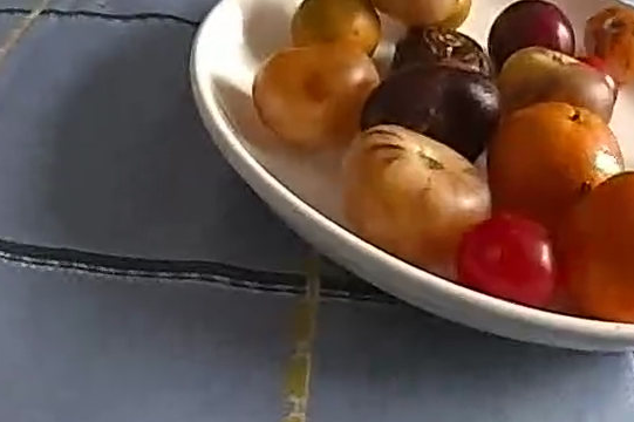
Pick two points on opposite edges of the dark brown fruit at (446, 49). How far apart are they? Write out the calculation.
Real size ≈ 3.7 cm
Edge pixels: (394, 48), (485, 50)
Size in pixels = √((485 - 394)² + (50 - 48)²) = 91 px
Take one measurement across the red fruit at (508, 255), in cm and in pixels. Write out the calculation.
Real size ≈ 2.8 cm
Edge pixels: (461, 241), (556, 270)
Size in pixels = √((556 - 461)² + (270 - 241)²) = 99 px
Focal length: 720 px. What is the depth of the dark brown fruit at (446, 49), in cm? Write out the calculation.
Depth = focal length × real size / size in pixels = 720 × 3.7 / 91 = 29.3 cm
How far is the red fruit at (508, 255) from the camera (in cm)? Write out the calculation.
Depth = focal length × real size / size in pixels = 720 × 2.8 / 99 = 20.4 cm
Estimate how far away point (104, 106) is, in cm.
28.7
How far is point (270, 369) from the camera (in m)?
0.203
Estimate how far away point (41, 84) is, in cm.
29.7
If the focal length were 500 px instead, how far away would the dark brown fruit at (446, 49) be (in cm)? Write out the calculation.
Depth = focal length × real size / size in pixels = 500 × 3.7 / 91 = 20.3 cm
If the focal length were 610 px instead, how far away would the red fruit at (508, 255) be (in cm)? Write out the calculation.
Depth = focal length × real size / size in pixels = 610 × 2.8 / 99 = 17.3 cm
